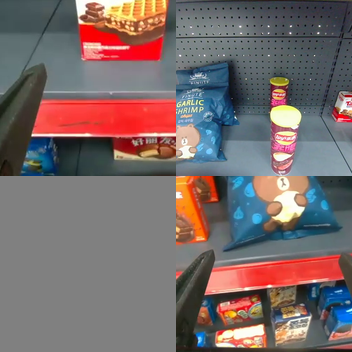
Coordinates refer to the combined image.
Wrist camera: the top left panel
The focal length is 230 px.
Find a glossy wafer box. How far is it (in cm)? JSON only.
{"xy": [122, 5], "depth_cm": 23.7}
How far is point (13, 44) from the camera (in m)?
0.31
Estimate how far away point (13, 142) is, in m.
0.08
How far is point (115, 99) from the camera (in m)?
0.24
